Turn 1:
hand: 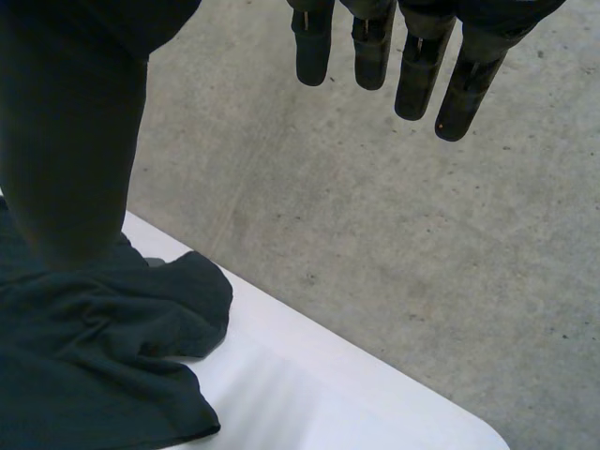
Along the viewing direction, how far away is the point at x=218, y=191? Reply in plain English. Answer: The point at x=218, y=191 sits about 75.8 cm away.
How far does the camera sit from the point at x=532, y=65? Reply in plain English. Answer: 59.0 cm, roughly.
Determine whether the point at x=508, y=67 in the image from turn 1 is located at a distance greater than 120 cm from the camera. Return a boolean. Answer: False
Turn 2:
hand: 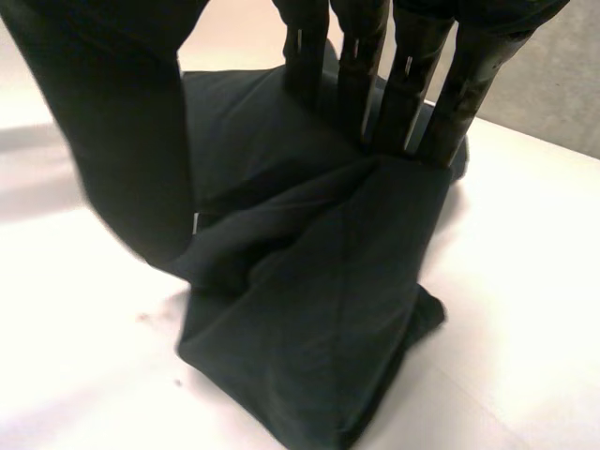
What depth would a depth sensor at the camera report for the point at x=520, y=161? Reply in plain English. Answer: It's 56.2 cm away.
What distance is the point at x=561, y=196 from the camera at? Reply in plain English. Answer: Its depth is about 49.6 cm.
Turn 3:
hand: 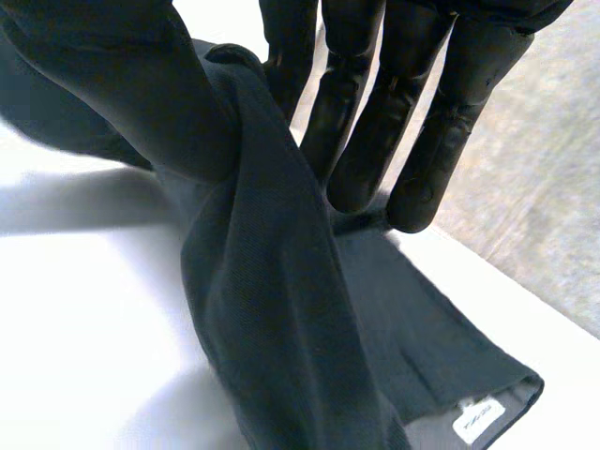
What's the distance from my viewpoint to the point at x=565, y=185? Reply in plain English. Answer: The depth is 57.5 cm.
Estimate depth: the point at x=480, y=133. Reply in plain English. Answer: 65.0 cm or so.
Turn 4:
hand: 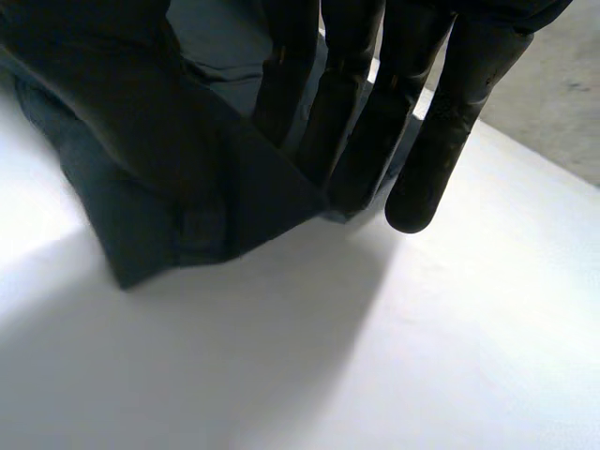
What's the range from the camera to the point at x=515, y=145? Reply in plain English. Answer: Close to 60.7 cm.
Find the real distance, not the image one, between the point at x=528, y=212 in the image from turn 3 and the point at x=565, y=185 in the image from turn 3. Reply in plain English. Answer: Around 6.7 cm.
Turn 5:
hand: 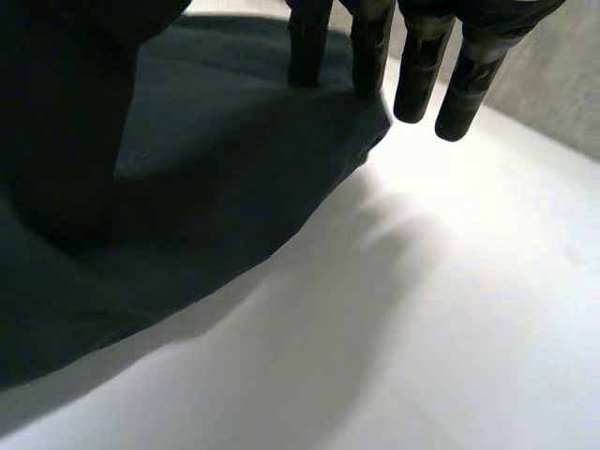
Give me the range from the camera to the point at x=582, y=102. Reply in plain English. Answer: The depth is 49.9 cm.
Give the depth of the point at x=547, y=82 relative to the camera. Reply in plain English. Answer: I'd estimate 51.8 cm.
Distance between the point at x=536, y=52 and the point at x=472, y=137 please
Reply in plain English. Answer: 17.4 cm or so.
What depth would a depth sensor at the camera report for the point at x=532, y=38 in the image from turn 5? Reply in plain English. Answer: Maybe 51.5 cm.
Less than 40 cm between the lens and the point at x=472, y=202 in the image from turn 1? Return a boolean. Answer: False
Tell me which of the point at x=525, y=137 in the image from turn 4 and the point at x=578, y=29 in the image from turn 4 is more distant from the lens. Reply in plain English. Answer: The point at x=525, y=137 in the image from turn 4 is further away.
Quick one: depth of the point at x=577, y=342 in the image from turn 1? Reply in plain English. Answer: About 62.7 cm.
